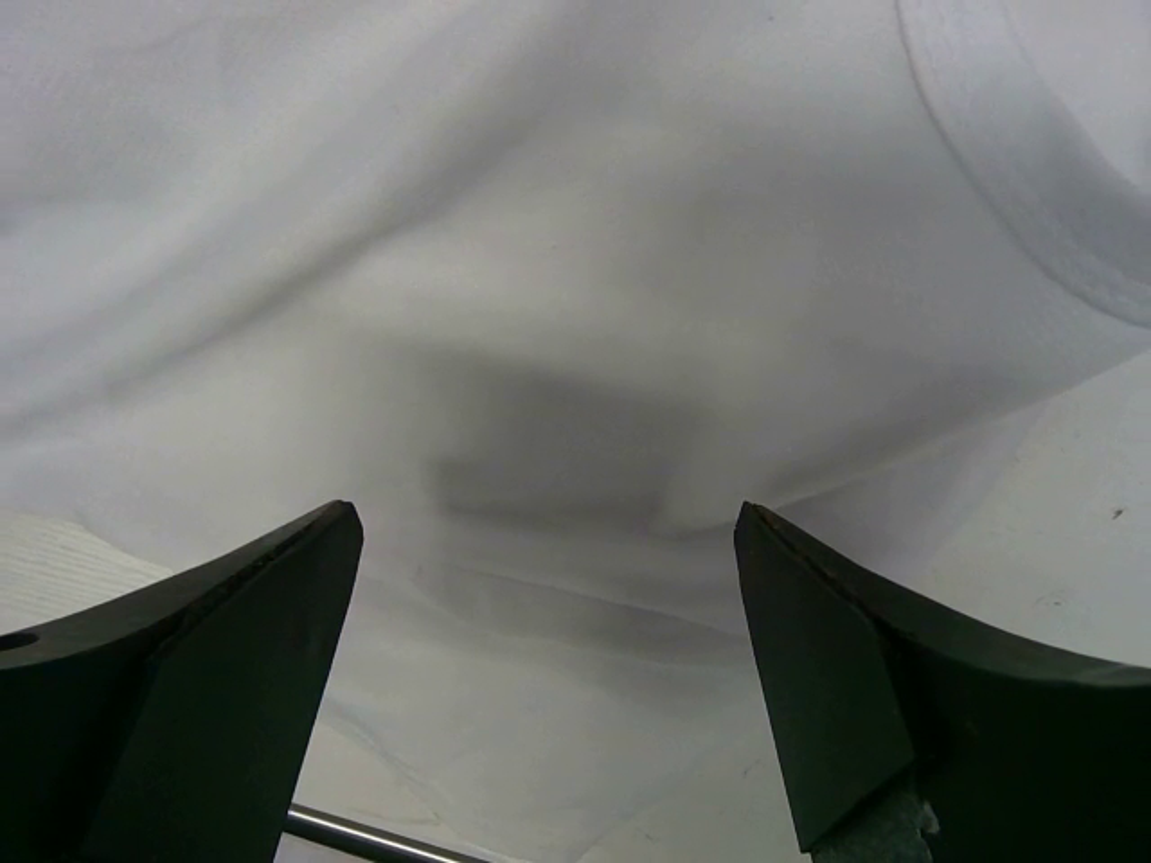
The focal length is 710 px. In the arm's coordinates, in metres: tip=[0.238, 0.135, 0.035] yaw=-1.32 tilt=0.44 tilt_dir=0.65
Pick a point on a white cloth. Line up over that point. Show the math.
White cloth: pixel (545, 283)
Where the gripper would land: (570, 460)
Error right in the image ≈ -0.005 m
Error up in the image ≈ 0.045 m
Image right, in the arm's axes = (cos(yaw), sin(yaw)) = (cos(-1.32), sin(-1.32)) = (0.248, -0.969)
Image up, in the arm's axes = (-sin(yaw), cos(yaw)) = (0.969, 0.248)
Move = error right × image right + error up × image up = -0.005 × (0.248, -0.969) + 0.045 × (0.969, 0.248) = (0.042, 0.016) m
New position = tip + move = (0.238, 0.135) + (0.042, 0.016) = (0.280, 0.151) m
Length of the move = √(0.042² + 0.016²) = 0.045 m
Lined up to begin with (within 0.02 m)? 0.045 ≥ 0.02, so no
